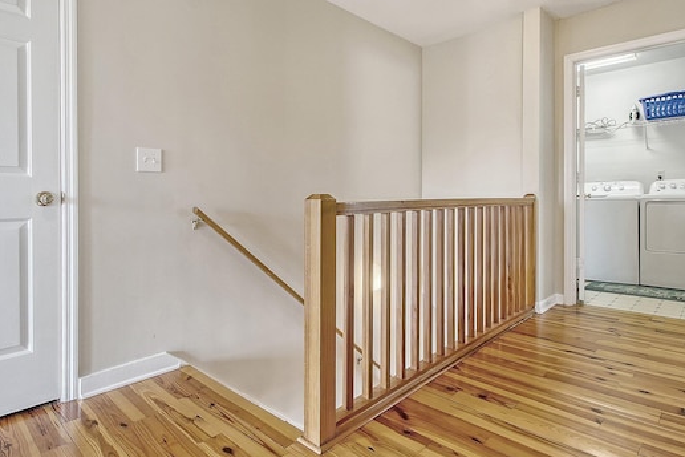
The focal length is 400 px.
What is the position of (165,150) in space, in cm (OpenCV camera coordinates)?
(-91, -40, 202)

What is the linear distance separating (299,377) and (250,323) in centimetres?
62

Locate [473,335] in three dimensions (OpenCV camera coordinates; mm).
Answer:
(771, 630, 2384)

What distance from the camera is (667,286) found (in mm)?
3858

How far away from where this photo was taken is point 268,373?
2570 mm

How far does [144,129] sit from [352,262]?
1263 mm

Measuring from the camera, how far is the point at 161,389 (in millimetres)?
1852

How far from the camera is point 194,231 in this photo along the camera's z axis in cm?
214

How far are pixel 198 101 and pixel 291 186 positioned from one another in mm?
807

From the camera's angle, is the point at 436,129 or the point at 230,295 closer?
the point at 230,295

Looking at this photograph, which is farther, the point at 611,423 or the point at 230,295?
the point at 230,295

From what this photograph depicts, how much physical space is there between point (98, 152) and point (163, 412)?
1184mm

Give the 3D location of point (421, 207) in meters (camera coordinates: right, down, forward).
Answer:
(0.37, -0.10, 1.85)

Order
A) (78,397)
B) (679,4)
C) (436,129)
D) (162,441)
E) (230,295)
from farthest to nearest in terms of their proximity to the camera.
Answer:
(436,129)
(679,4)
(230,295)
(78,397)
(162,441)

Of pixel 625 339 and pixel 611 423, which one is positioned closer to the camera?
pixel 611 423

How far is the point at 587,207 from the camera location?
432 cm

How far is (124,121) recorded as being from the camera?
6.14 feet

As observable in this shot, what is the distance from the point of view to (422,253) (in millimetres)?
1981

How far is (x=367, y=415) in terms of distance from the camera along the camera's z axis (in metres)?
1.61

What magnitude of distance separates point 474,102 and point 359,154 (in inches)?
45.7

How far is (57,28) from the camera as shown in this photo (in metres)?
1.68

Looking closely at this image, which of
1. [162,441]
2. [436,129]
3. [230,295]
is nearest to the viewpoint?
[162,441]

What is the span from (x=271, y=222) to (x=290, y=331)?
75cm
